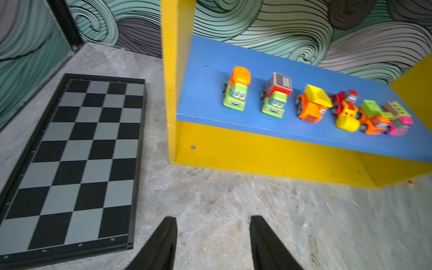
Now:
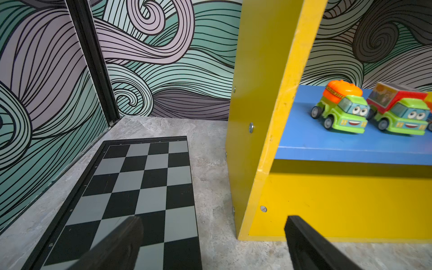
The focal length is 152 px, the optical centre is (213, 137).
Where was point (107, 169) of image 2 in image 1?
[70, 102]
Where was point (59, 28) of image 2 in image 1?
out of view
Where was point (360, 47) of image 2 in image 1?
[335, 9]
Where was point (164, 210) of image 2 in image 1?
[115, 140]
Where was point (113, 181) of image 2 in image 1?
[75, 113]
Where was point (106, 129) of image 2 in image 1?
[70, 53]
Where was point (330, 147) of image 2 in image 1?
[211, 118]
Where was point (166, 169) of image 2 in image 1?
[121, 108]
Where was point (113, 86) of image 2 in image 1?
[68, 2]
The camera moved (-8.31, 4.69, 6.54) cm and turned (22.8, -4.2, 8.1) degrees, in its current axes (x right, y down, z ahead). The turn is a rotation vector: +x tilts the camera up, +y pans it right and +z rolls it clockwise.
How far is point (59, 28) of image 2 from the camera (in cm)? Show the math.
Match in image 1: out of view, so can't triangulate
Depth by eye ≈ 31.7 cm
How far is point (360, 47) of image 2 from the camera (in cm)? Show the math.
Match in image 1: (335, 9)
Lens distortion: small, but non-square pixels can throw off triangulation
Depth by eye ≈ 42.4 cm
